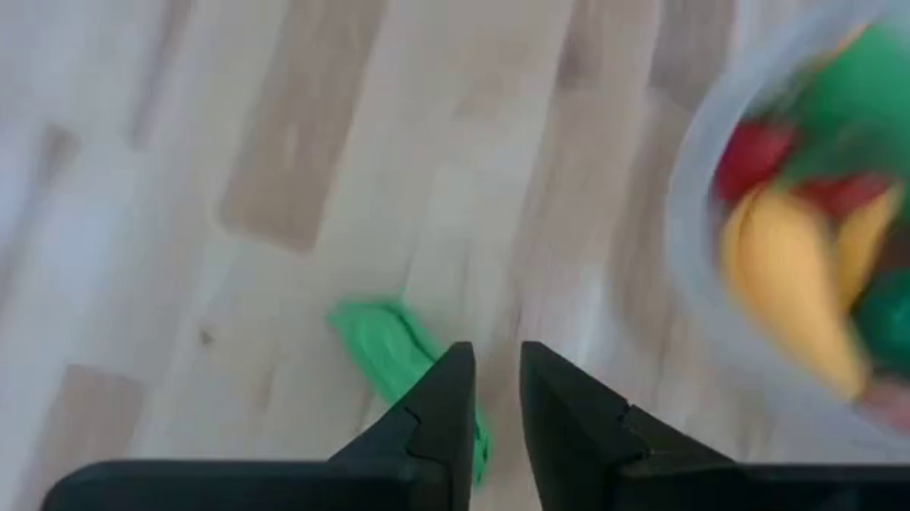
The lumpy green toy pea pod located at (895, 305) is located 17.1 centimeters from the end effector's fingertips.
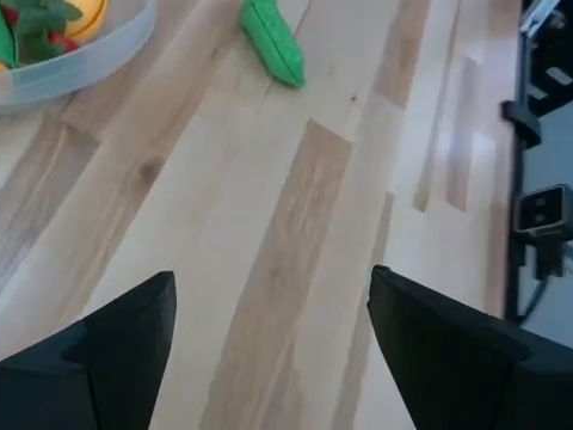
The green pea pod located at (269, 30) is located 27.4 centimeters from the end effector's fingertips.
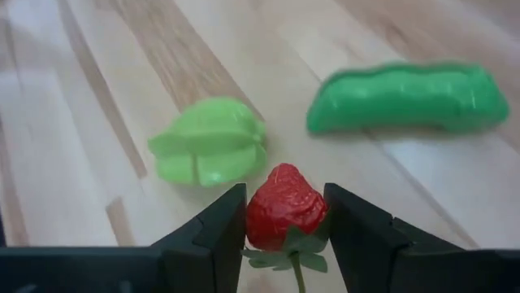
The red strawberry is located 1.9 centimeters from the end effector's fingertips.
